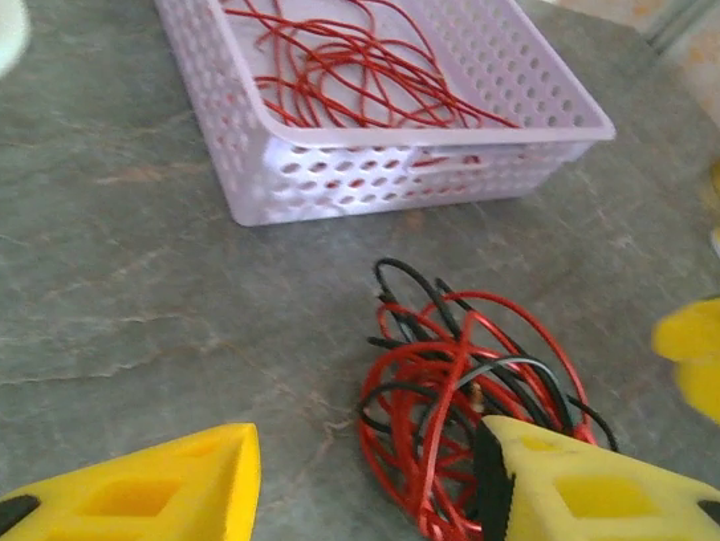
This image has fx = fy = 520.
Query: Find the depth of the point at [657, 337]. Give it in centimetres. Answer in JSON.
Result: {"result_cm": 26.7}
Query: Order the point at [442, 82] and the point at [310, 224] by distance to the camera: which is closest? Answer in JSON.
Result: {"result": "point at [310, 224]"}
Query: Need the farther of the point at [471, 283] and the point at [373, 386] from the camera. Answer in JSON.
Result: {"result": "point at [471, 283]"}
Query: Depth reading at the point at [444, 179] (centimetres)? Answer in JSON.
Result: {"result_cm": 31.3}
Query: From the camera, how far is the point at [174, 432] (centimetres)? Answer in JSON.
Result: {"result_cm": 21.3}
